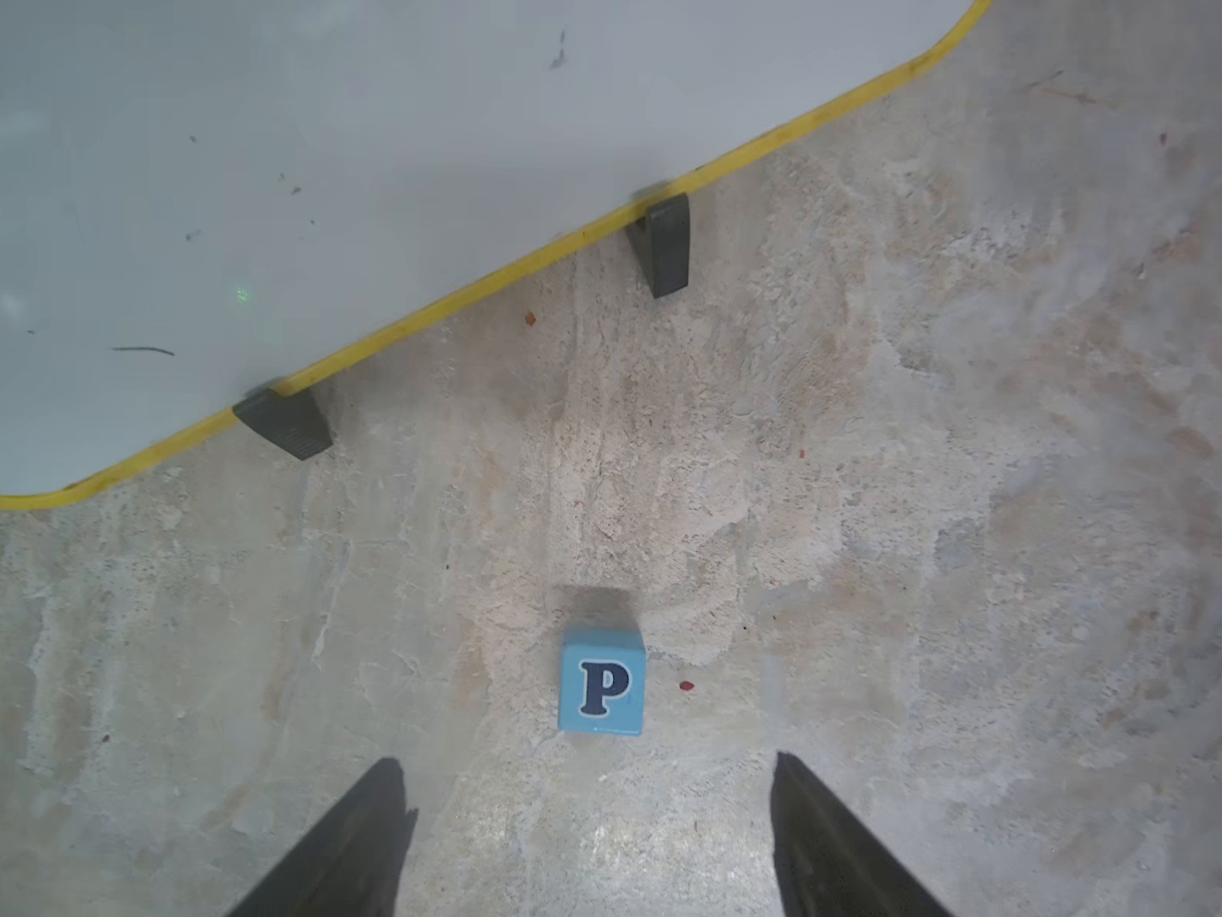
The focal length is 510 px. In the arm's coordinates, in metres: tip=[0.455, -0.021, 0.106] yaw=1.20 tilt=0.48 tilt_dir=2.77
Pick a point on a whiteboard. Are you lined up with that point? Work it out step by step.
Whiteboard: pixel (197, 200)
Going straight down, the gripper lands at: (593, 646)
Offset right in the picture ≈ -0.088 m
Offset up in the picture ≈ 0.111 m
Picture right, in the arm's axes = (cos(yaw), sin(yaw)) = (cos(1.20), sin(1.20)) = (0.362, 0.932)
Picture up, in the arm's axes = (-sin(yaw), cos(yaw)) = (-0.932, 0.362)
Move = offset right × picture right + offset up × picture up = -0.088 × (0.362, 0.932) + 0.111 × (-0.932, 0.362) = (-0.135, -0.042) m
Goal = tip + move = (0.455, -0.021) + (-0.135, -0.042) = (0.320, -0.063) m
Distance to move = √((-0.135)² + (-0.042)²) = 0.141 m
Lined up (within 0.02 m)? 0.141 ≥ 0.02, so no
